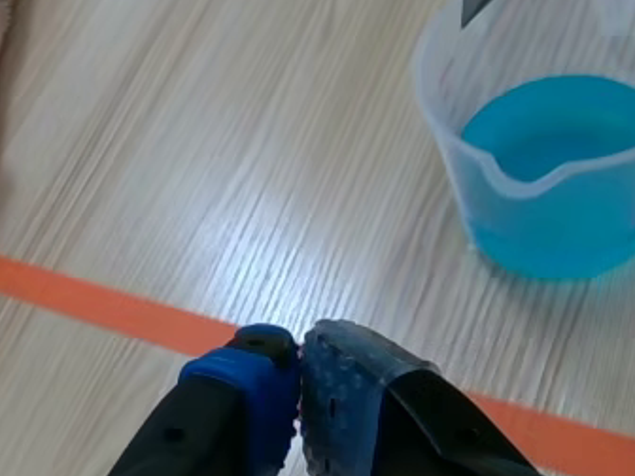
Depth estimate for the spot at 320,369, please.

The depth is 104 millimeters.

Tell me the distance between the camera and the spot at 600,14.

Looks like 282 millimeters.

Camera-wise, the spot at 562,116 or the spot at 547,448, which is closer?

The spot at 547,448 is in front.

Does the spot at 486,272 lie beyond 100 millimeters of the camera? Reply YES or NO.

YES

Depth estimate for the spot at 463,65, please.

I'd say 287 millimeters.

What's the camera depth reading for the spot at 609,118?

About 298 millimeters from the camera.

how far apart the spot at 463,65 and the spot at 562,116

Looks like 49 millimeters.

